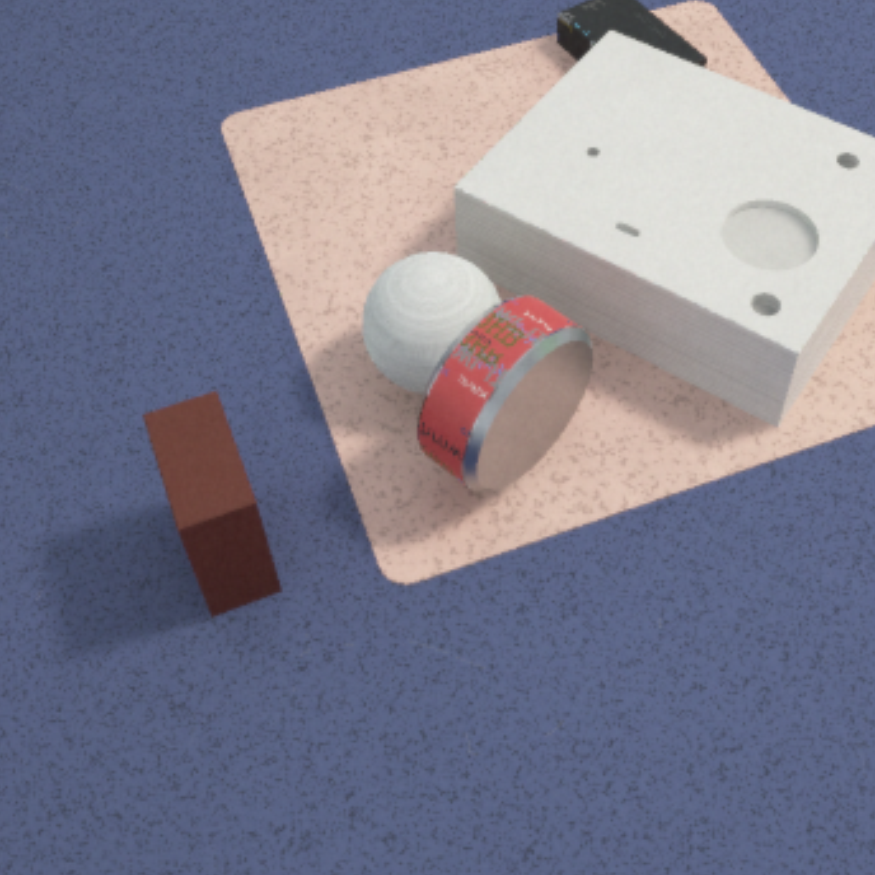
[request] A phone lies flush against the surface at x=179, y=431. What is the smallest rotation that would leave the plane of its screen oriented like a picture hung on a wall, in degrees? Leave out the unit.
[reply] 90
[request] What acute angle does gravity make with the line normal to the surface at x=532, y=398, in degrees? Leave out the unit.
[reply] 90
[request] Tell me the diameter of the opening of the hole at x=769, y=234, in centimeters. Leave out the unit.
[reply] 4.6
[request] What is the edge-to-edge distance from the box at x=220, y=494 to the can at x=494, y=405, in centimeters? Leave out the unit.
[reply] 7.3
